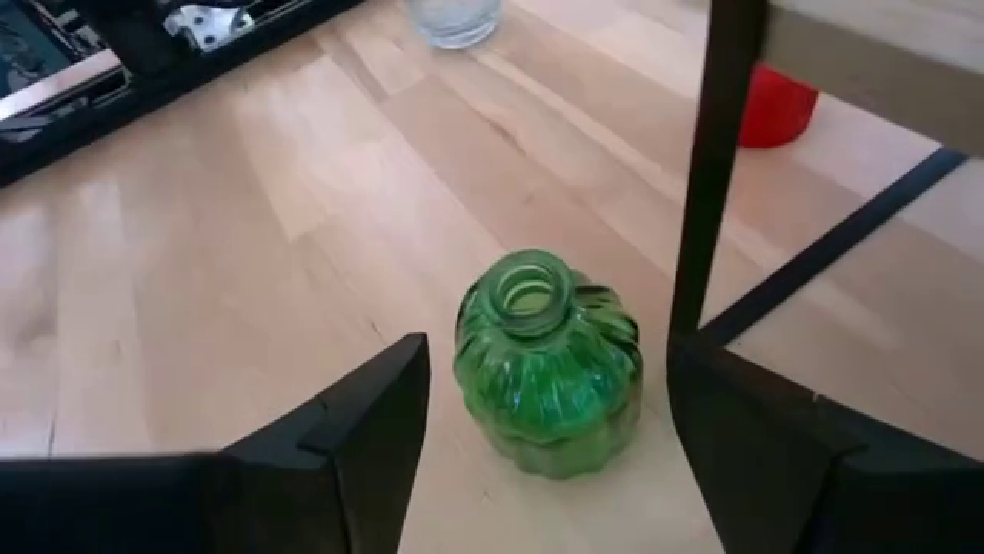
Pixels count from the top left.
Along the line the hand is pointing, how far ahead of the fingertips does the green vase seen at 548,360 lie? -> 0.035 m
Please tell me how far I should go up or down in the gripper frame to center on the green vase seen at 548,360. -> 0.021 m down
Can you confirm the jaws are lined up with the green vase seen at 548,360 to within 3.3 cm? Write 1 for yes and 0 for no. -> 1
